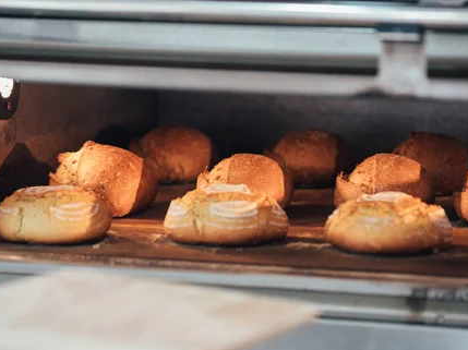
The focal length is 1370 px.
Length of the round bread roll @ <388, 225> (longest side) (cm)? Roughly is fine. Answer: About 16 centimetres.
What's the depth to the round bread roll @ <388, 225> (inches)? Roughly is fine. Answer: Approximately 69 inches.
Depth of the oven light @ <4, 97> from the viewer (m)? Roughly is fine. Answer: Somewhere near 1.97 metres.
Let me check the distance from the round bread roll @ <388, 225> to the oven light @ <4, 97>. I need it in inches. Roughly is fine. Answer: Around 23 inches.
